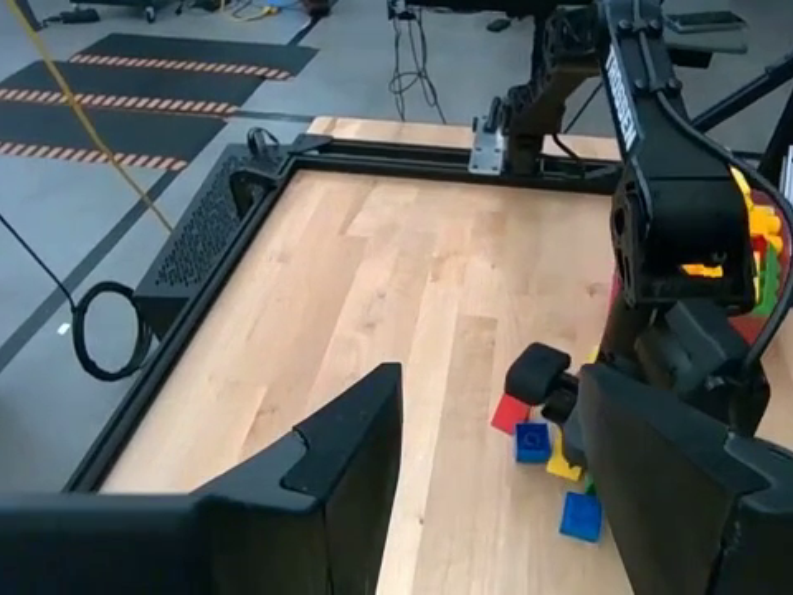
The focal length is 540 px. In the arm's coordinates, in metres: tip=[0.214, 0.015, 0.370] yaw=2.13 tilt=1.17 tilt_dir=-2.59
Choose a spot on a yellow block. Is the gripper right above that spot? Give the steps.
Yellow block: pixel (559, 468)
Spot straight below the gripper: below the picture
Offset right in the picture ≈ 0.102 m
Offset up in the picture ≈ 0.195 m
Picture right, in the arm's axes = (cos(yaw), sin(yaw)) = (cos(2.13), sin(2.13)) = (-0.531, 0.848)
Picture up, in the arm's axes = (-sin(yaw), cos(yaw)) = (-0.848, -0.531)
Move = offset right × picture right + offset up × picture up = 0.102 × (-0.531, 0.848) + 0.195 × (-0.848, -0.531) = (-0.220, -0.017) m
New position = tip + move = (0.214, 0.015) + (-0.220, -0.017) = (-0.006, -0.002) m
Distance to move = √((-0.220)² + (-0.017)²) = 0.221 m
Lined up (within 0.02 m)? 0.221 ≥ 0.02, so no
